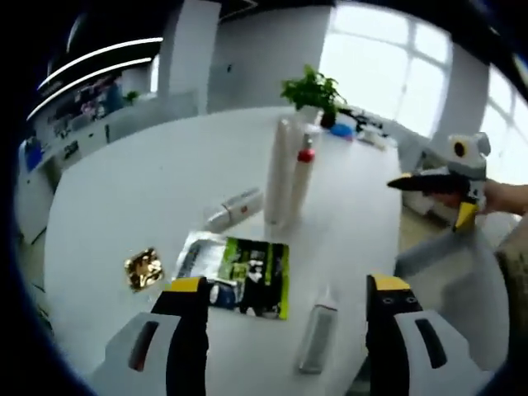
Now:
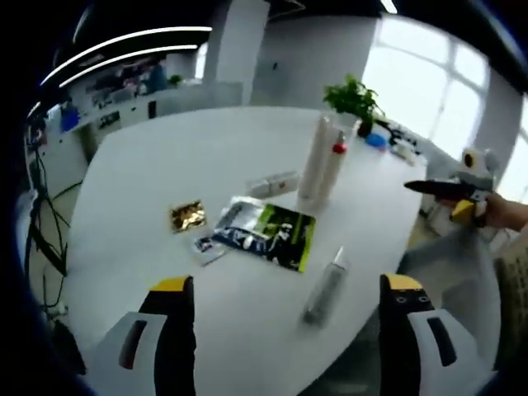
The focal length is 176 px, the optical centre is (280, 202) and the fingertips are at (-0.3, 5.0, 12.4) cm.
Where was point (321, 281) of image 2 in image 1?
[310, 329]
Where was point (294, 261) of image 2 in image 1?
[269, 307]
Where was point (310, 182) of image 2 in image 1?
[276, 202]
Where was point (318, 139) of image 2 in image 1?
[279, 147]
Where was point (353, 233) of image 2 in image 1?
[334, 255]
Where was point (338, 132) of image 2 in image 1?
[302, 136]
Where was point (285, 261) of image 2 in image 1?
[262, 311]
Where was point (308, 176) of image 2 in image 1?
[272, 194]
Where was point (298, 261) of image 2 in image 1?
[277, 307]
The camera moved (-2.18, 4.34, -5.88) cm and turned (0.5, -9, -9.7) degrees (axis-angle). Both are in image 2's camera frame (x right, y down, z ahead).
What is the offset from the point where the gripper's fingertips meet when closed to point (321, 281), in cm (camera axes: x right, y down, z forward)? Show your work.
In image 1: (310, 329)
Lens distortion: too large to triangulate
Depth ≈ 20.1 cm
Right of the camera ≈ 5.1 cm
Down from the camera ≈ 9.9 cm
Offset = (right, down, depth) - fingertips = (5.1, 9.9, 20.1) - (-0.3, 5.0, 12.4) = (5.4, 4.9, 7.7) cm
Would the fingertips close on that exact spot? no
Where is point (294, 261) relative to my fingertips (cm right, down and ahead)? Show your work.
In image 1: (269, 307)
Lens distortion: too large to triangulate
Depth ≈ 24.6 cm
Right of the camera ≈ 1.9 cm
Down from the camera ≈ 8.5 cm
Offset = (right, down, depth) - fingertips = (1.9, 8.5, 24.6) - (-0.3, 5.0, 12.4) = (2.2, 3.5, 12.2) cm
Would the fingertips close on that exact spot? no
